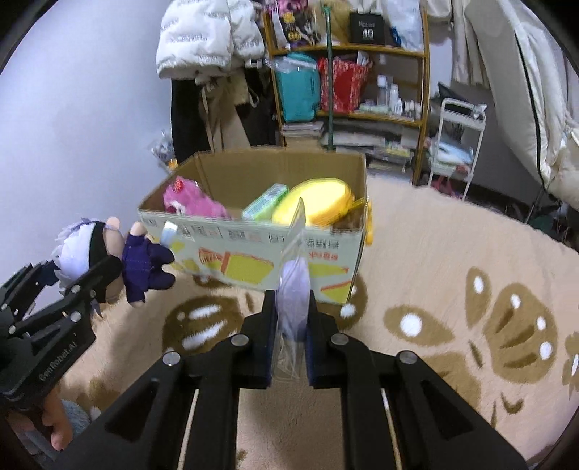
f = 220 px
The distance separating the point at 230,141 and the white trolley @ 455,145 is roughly 107.0 cm.
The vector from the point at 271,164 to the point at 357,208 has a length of 15.6 cm.
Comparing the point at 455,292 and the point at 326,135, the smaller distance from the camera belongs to the point at 455,292.
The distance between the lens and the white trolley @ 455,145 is 70.1 cm.
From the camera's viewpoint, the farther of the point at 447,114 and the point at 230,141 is the point at 230,141.
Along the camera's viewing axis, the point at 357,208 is 18.2 cm out.
